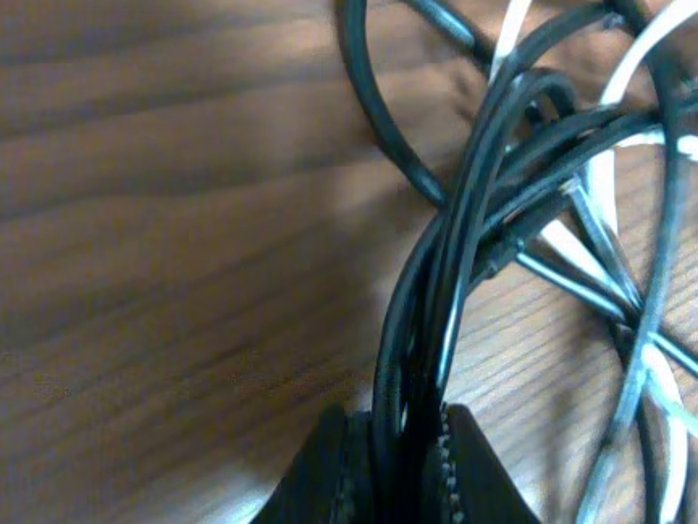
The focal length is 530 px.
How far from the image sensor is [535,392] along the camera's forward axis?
0.12 m

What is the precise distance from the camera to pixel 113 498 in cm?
10.2

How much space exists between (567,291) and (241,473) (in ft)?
0.27

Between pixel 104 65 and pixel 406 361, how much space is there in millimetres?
78

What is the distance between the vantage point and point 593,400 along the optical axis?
0.413 ft

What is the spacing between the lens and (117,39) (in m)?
0.10

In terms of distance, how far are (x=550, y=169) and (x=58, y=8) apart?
0.10 m

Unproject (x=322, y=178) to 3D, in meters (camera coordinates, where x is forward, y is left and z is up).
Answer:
(0.109, 0.005, 0.017)

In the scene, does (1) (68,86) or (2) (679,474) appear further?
(2) (679,474)

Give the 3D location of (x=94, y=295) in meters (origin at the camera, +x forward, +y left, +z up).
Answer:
(0.100, 0.046, -0.006)

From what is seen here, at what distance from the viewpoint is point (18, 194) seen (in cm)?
9.7

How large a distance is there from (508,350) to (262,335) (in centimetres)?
5.6

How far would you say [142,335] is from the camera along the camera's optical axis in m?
0.10

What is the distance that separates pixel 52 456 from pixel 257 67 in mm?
81

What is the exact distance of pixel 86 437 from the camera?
0.10 m

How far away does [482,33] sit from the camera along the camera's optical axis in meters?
0.12

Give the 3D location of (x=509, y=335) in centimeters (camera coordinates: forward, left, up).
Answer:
(12.0, -3.8, -1.7)

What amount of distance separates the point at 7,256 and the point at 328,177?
59mm

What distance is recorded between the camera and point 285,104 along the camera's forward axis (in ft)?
0.35

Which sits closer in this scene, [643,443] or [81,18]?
[81,18]

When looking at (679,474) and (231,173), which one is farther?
(679,474)
